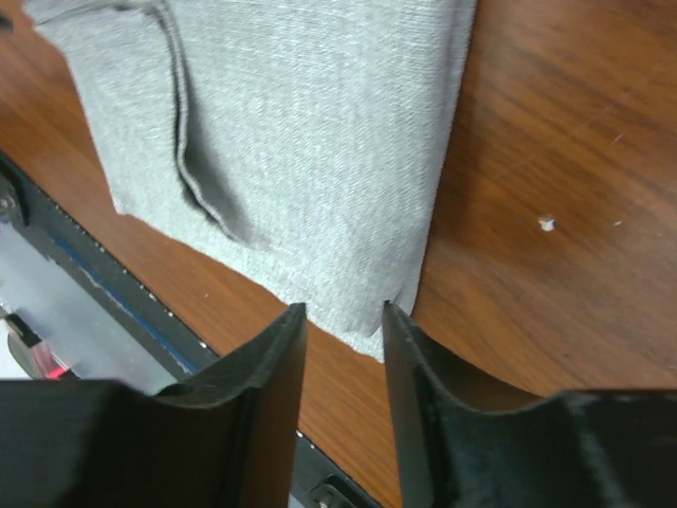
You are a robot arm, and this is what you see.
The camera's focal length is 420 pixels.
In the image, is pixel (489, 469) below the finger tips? Yes.
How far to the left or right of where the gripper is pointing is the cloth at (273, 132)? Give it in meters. Probably 0.03 m to the left.
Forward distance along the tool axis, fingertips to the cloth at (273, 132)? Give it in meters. 0.08 m from the fingertips.
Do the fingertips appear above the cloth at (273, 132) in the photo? No.
